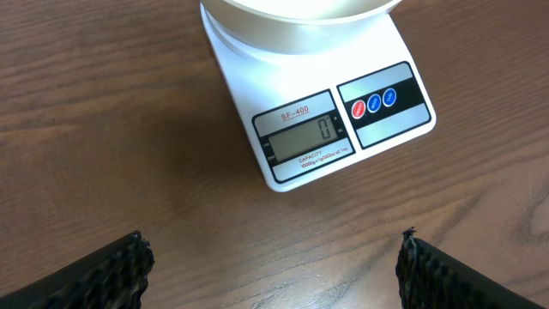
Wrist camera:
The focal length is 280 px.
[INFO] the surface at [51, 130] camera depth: 22.1 cm
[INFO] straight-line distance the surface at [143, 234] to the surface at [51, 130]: 11.4 cm
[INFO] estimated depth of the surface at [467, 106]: 25.0 cm
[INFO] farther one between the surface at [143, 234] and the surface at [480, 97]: the surface at [480, 97]
